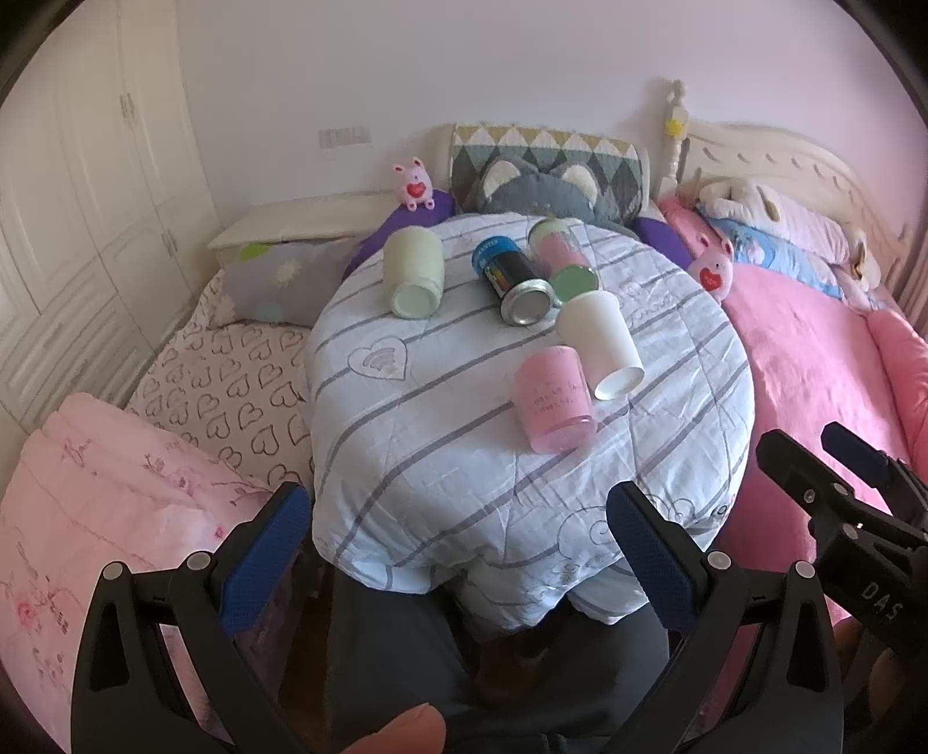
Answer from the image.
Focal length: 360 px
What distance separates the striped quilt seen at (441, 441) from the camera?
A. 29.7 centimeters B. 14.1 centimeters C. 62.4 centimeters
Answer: A.
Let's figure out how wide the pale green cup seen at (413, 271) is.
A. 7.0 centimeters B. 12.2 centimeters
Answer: A.
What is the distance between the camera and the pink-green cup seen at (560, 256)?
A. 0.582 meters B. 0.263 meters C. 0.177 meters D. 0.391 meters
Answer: D.
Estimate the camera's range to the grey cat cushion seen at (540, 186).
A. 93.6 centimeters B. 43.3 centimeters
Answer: A.
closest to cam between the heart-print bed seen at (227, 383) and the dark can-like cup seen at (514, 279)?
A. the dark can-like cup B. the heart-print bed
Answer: A.
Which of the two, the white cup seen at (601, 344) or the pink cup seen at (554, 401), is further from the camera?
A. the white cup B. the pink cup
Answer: A.
